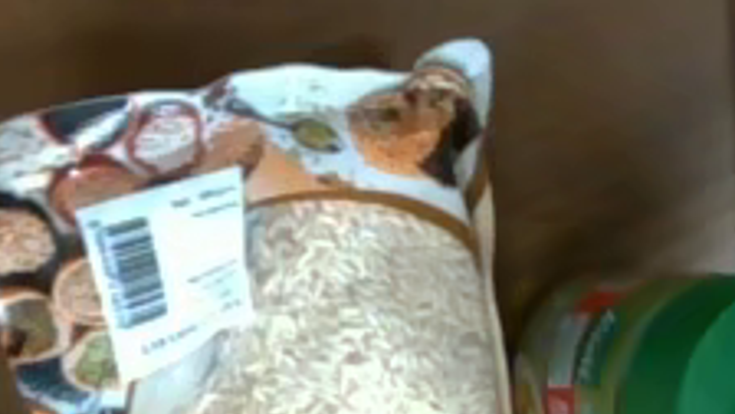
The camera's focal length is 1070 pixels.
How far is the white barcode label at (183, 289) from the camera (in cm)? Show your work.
Real size: about 3.9 cm
Edges: (156, 187), (198, 345)
Size in the image = sqrt((198 - 156)^2 + (345 - 187)^2) = 163 px
Depth = focal length * real size / size in the image = 1070 * 3.9 / 163 = 25.6 cm
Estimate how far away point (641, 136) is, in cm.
33.5
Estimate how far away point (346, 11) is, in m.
0.311
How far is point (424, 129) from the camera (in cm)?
28.7
